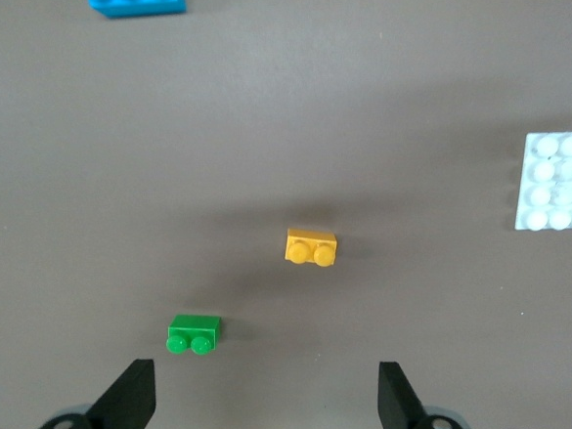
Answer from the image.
the point at <440, 304> z distance from camera: 21 inches
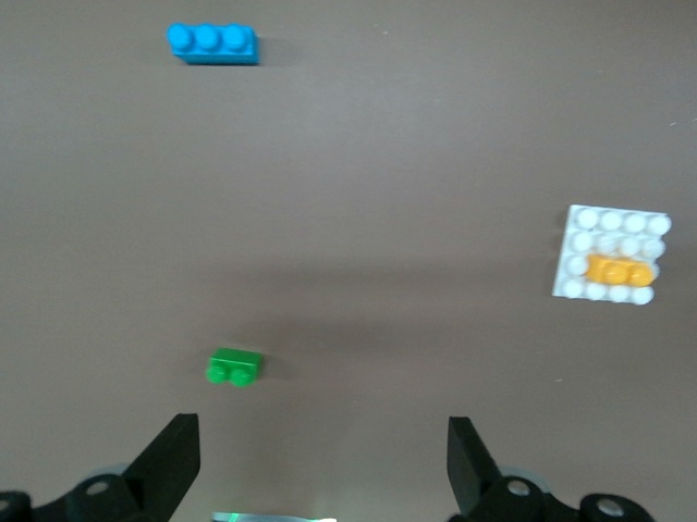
the yellow block at <622, 270> z distance from camera: 21 inches
